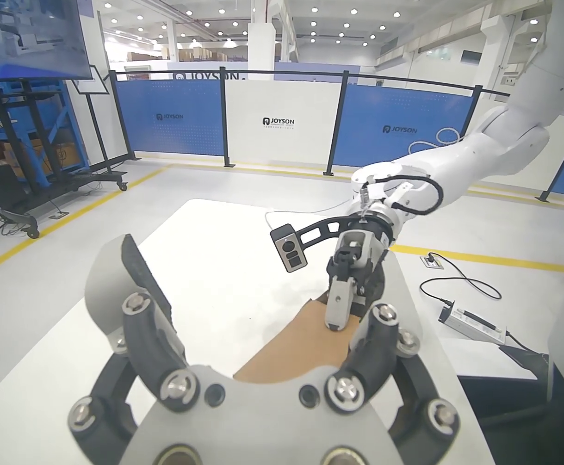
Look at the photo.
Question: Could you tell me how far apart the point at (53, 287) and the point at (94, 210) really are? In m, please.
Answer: 1.01 metres.

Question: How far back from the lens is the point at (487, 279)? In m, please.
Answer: 1.47 metres.

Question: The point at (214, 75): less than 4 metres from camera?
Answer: Yes.

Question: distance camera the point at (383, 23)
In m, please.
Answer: 5.10 metres.

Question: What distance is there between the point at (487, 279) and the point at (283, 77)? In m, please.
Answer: 2.98 metres.

